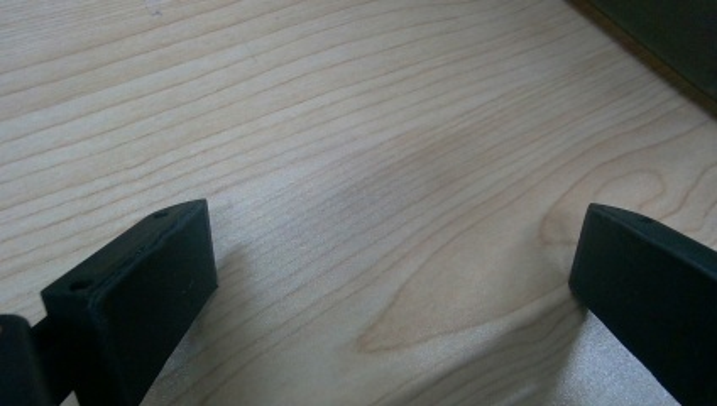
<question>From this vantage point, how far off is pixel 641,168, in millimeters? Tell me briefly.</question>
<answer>The distance from the camera to pixel 641,168 is 115 millimeters.</answer>
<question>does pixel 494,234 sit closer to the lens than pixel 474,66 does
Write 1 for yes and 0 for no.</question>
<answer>1</answer>
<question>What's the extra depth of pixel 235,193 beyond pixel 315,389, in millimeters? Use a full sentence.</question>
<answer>The difference in camera distance, pixel 235,193 minus pixel 315,389, is 21 millimeters.</answer>
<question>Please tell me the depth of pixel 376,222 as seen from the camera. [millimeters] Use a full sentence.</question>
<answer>The distance between the camera and pixel 376,222 comes out to 107 millimeters.</answer>
